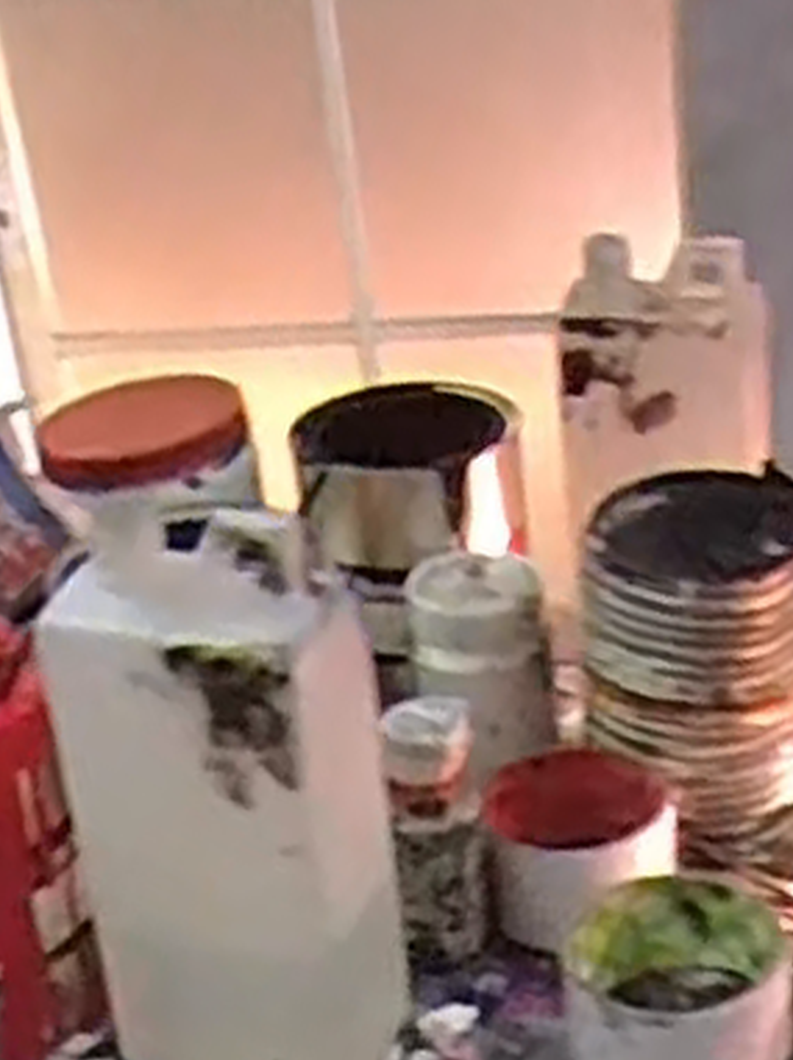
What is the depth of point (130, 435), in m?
0.839
